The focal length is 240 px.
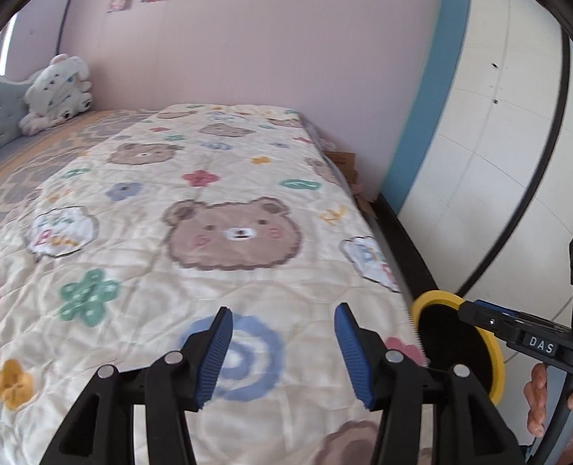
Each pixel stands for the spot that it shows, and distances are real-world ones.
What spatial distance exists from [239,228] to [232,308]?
16.0 cm

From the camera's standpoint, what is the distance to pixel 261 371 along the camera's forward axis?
0.202 metres

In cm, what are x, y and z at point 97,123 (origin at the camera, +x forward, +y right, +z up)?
(101.5, -114.2, 70.5)

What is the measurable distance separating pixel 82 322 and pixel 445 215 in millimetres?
1355

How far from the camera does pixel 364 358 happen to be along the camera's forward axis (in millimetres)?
74

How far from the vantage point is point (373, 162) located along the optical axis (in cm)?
169.0

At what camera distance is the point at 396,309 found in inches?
12.53

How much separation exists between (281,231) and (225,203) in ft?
0.413

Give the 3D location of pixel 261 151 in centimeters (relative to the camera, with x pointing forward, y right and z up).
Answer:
(75.1, -8.0, 26.4)

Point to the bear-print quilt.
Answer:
[204,228]

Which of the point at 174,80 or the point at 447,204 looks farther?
the point at 174,80

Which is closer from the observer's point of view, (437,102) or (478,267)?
(478,267)

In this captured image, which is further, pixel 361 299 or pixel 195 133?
pixel 195 133

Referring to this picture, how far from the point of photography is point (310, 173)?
0.653m

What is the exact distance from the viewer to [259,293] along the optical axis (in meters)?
0.287

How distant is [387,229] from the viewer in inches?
62.84

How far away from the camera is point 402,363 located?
2.61 inches

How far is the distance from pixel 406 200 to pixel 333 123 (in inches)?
28.28
